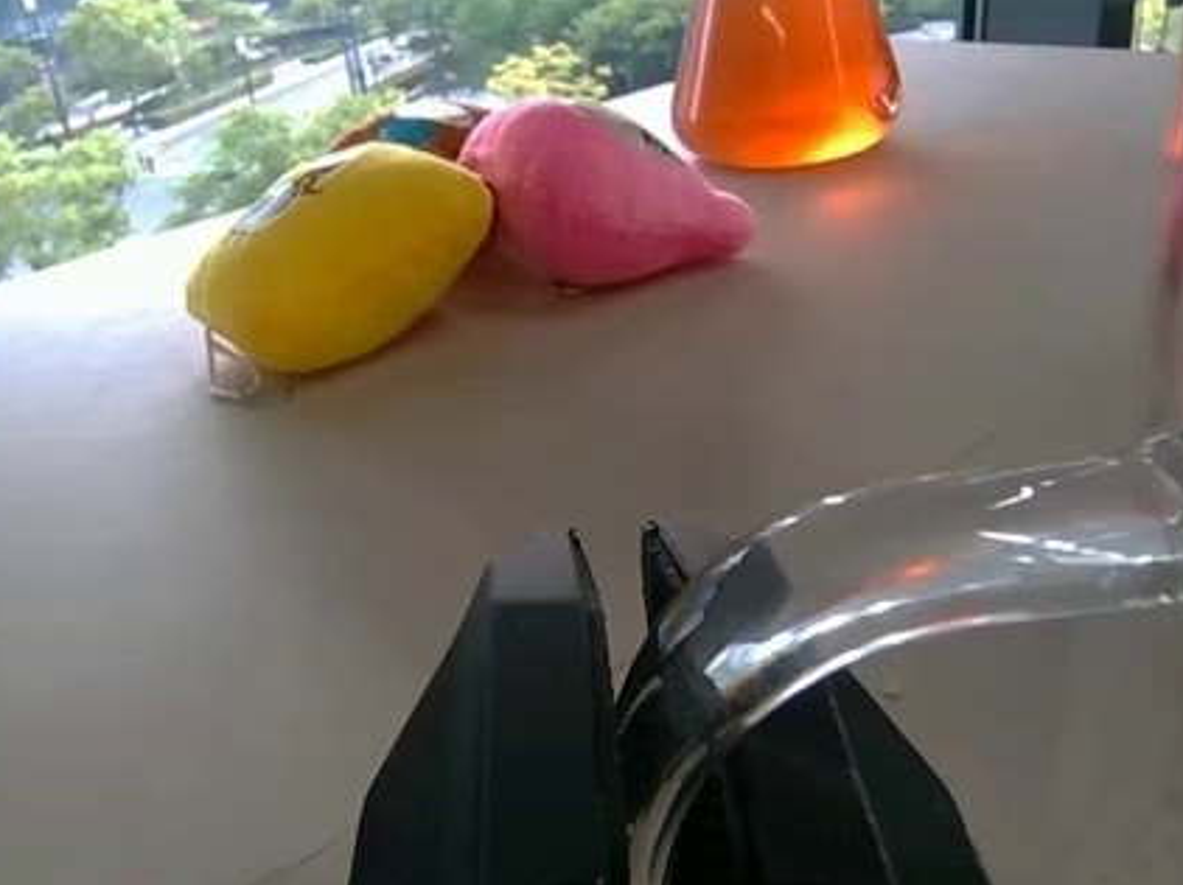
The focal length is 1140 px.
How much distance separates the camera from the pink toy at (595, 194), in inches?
Its depth is about 14 in.
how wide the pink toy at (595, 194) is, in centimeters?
About 6 cm, judging by the image.
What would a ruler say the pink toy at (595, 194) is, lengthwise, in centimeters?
It measures roughly 8 cm.
